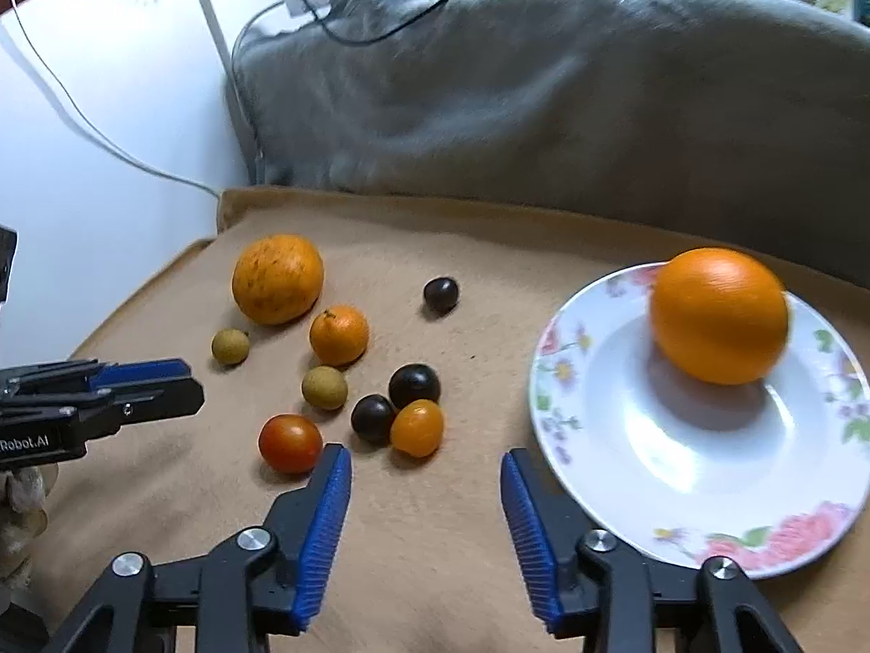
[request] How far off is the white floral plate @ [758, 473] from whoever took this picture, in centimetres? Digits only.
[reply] 14.5
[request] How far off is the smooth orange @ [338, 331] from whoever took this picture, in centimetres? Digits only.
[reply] 25.0
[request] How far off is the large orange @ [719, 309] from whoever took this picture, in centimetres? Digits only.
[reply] 15.4
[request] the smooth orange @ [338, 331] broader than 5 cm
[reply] no
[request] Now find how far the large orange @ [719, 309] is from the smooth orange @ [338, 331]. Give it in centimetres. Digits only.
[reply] 20.2
